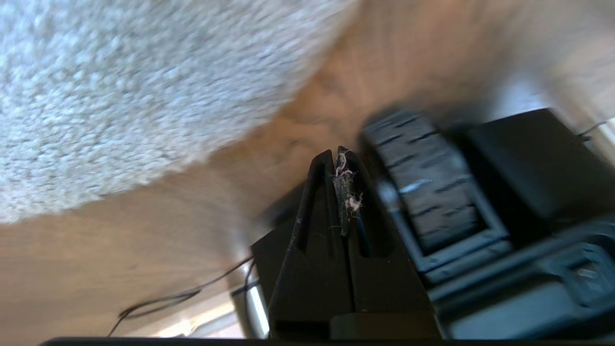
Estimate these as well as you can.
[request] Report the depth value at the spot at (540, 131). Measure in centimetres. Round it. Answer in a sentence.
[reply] The z-distance from the camera to the spot at (540, 131) is 35 cm.
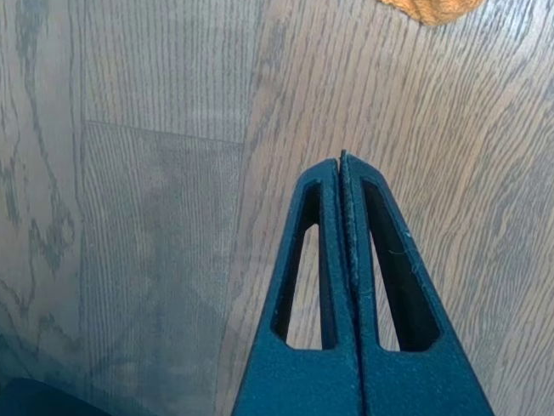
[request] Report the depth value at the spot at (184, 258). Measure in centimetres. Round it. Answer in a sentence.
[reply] The z-distance from the camera to the spot at (184, 258) is 47 cm.
